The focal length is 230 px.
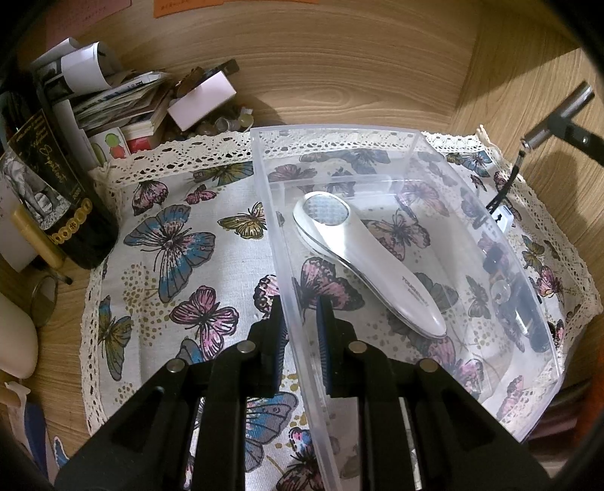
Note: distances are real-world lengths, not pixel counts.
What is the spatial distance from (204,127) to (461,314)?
30.9 centimetres

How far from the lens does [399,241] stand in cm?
20.1

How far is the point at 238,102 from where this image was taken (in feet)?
0.88

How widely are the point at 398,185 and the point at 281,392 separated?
9.12 inches

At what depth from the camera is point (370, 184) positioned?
238 millimetres

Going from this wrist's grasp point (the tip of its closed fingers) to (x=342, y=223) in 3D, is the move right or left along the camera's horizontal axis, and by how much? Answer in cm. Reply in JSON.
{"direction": "right", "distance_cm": 2.8}

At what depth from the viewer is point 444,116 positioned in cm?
35.8

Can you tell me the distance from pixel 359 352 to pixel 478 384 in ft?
0.50

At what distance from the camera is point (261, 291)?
16.3cm

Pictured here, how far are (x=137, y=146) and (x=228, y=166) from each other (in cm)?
10.2

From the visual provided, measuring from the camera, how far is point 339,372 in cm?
6.8

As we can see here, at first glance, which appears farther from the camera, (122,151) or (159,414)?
(122,151)

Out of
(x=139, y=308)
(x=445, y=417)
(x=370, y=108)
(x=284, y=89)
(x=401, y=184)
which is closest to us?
(x=445, y=417)

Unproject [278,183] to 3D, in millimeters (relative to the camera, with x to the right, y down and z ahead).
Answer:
(-23, -59, 218)

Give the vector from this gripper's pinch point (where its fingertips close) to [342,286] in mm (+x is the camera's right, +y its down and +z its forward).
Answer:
(31, -4, 41)

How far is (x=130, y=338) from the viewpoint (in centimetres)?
12.7

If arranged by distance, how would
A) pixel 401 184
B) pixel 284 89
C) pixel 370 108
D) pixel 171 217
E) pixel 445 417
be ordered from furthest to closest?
pixel 370 108
pixel 284 89
pixel 401 184
pixel 171 217
pixel 445 417

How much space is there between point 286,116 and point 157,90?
192 mm

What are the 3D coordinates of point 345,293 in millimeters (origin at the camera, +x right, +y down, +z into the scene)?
(33, 36, 168)

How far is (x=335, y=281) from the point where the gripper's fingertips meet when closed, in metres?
0.05

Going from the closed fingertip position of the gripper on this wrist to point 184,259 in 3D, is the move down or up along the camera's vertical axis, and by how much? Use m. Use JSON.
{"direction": "up", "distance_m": 0.023}

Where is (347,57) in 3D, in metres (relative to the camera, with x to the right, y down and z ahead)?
(0.065, -0.267, 0.247)

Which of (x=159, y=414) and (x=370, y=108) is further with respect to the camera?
(x=370, y=108)

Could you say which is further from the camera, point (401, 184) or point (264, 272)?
point (401, 184)

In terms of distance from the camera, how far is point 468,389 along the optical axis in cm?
12.0

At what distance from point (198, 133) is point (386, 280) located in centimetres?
22.8

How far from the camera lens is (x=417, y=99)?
1.058ft
